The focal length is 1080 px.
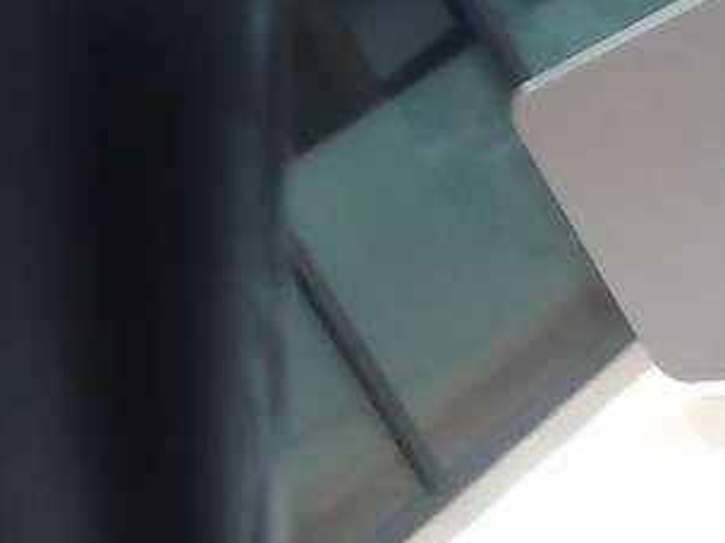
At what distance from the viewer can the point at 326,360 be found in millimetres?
3257

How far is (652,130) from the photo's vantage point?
91.0cm

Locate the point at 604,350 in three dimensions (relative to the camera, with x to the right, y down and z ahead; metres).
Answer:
(0.778, 0.256, 3.539)

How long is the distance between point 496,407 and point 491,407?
1.7cm

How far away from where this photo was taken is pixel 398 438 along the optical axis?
3.298 m

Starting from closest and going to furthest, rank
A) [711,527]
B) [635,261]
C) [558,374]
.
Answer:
[711,527] < [635,261] < [558,374]

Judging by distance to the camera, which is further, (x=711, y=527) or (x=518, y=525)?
(x=518, y=525)

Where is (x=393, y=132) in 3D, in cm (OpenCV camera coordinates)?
(9.5, -42.6, 338.8)

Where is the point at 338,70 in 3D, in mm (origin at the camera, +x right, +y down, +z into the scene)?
(-74, -608, 3343)

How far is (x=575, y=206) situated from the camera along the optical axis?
3.410 ft

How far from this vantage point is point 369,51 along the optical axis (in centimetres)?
338.1

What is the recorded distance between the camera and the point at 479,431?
3364mm

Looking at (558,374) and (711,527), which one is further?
(558,374)

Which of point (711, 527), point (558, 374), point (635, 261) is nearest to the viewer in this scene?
point (711, 527)

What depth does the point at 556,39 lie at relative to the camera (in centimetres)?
357.9

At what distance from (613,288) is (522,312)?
2.423 meters

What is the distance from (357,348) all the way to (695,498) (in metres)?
2.398

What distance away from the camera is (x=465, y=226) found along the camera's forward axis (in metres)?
3.444

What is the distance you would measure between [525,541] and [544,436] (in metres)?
2.394

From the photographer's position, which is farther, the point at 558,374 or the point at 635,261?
the point at 558,374

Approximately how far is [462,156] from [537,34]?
473 millimetres

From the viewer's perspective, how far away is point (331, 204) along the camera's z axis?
10.837 feet

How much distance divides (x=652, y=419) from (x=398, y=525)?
2.272 meters
